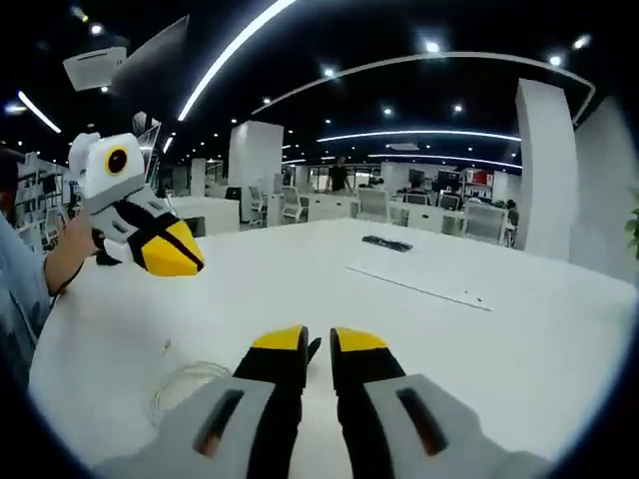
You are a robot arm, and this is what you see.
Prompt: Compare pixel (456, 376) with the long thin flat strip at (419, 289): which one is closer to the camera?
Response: pixel (456, 376)

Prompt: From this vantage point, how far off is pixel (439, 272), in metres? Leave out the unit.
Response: 0.404

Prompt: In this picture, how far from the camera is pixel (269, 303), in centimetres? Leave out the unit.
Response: 28.7

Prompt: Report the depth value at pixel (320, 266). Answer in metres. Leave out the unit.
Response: 0.435

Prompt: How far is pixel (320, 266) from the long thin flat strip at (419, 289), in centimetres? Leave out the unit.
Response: 20.3

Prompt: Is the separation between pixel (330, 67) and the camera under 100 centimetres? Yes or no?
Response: no

